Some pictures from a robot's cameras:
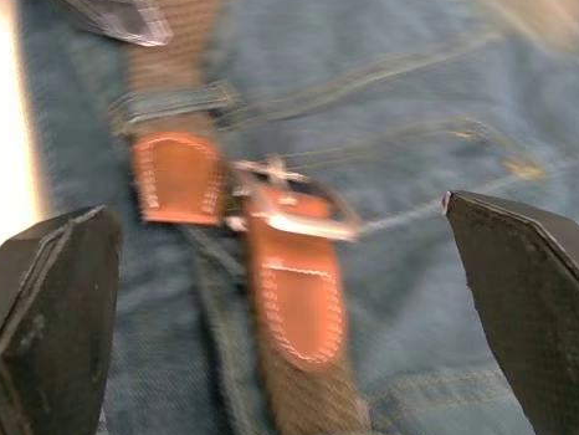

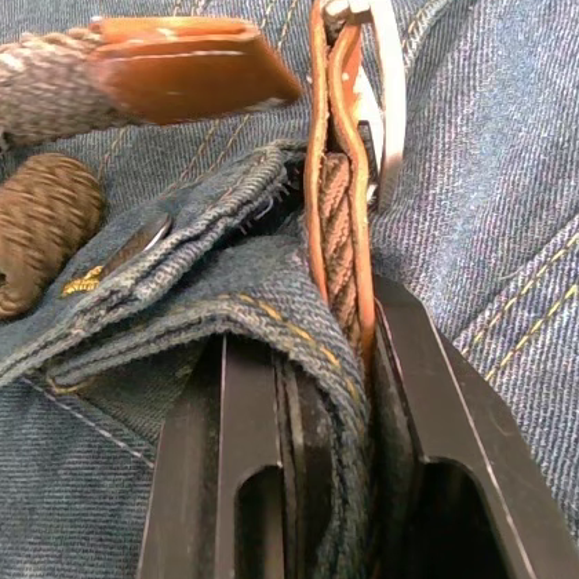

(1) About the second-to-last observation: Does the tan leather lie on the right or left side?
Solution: left
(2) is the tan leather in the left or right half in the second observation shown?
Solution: left
